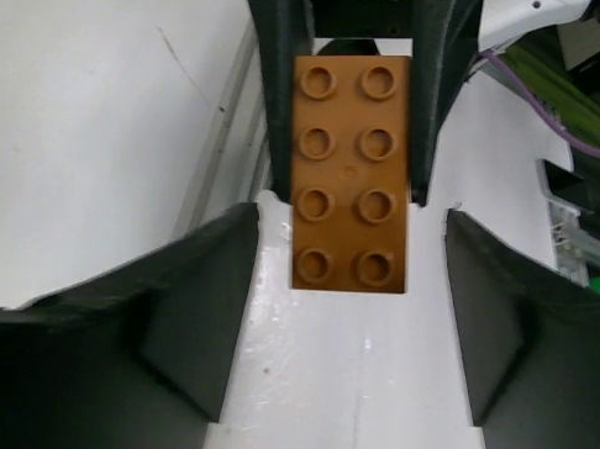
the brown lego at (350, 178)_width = 3 centimeters.
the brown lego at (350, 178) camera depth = 13 centimeters.
